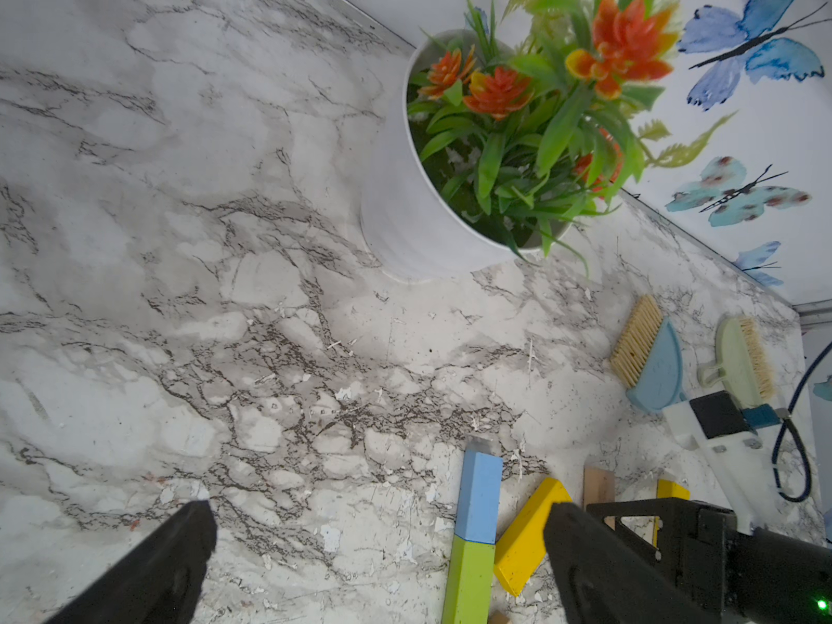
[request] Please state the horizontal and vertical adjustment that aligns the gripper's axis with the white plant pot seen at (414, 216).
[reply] Move the gripper 2.1 cm right and 4.7 cm up.
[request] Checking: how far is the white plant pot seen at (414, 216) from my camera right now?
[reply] The depth is 19.8 cm.
